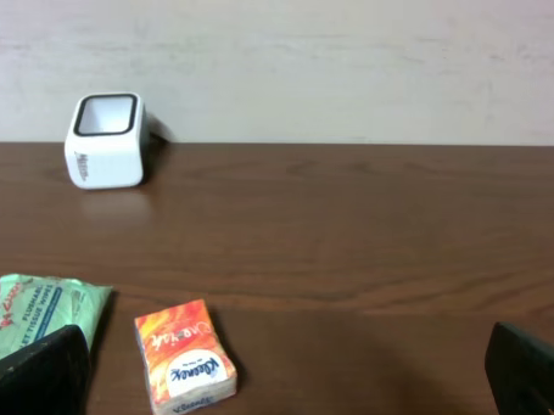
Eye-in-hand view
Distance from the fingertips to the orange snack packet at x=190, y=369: 6.6 inches.
